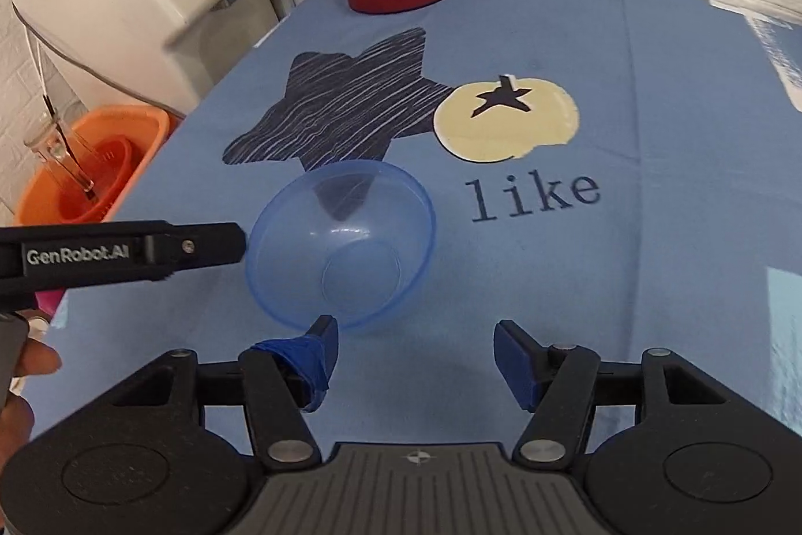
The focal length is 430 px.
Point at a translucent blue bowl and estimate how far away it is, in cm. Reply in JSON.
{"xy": [341, 243], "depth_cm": 26.1}
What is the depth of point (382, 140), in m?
0.309
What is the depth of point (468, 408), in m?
0.192
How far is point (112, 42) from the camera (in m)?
0.447
